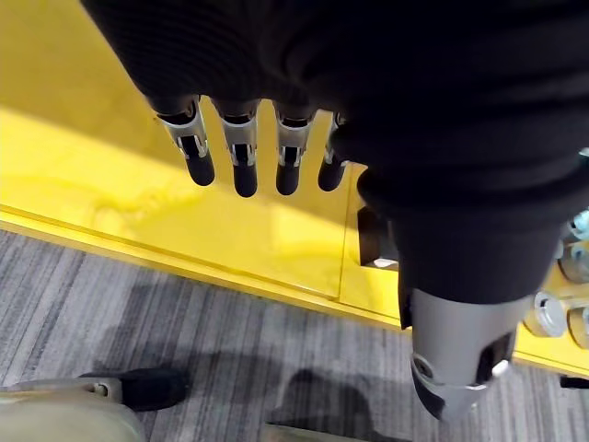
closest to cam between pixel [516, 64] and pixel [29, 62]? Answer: pixel [516, 64]
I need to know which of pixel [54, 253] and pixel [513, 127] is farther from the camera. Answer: pixel [54, 253]
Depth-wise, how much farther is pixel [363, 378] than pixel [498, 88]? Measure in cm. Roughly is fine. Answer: 55 centimeters
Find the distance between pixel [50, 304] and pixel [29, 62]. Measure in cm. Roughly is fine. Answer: 37 centimeters
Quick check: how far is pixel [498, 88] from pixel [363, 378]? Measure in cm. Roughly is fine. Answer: 66 centimeters
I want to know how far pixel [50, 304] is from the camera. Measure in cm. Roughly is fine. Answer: 46 centimeters
